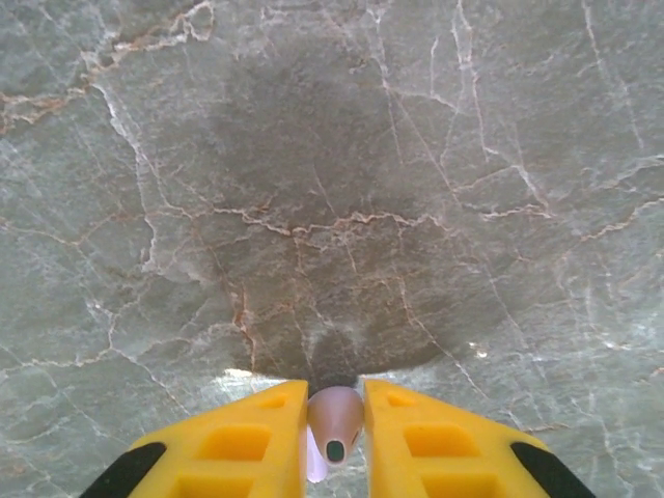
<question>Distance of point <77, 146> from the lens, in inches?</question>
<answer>Approximately 3.2 inches</answer>
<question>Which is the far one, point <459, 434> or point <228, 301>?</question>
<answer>Point <228, 301></answer>
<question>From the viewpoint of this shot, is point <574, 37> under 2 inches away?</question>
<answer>No</answer>
